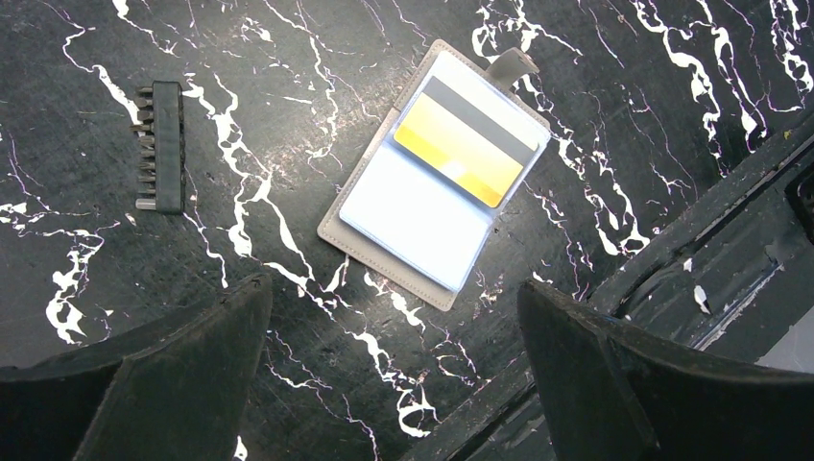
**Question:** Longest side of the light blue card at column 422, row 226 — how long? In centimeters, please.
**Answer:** It measures roughly 9.2cm.

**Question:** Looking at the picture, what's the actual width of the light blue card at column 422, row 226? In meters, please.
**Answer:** Best guess: 0.058m.

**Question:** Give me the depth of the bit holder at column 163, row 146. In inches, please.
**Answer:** 9.5in from the camera.

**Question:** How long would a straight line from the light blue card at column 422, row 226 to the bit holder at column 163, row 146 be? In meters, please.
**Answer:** Around 0.163m, point to point.

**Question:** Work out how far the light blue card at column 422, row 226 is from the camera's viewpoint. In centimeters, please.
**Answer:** It's 27.1cm away.

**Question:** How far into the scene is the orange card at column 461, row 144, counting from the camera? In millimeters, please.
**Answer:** The camera is 277mm from the orange card at column 461, row 144.

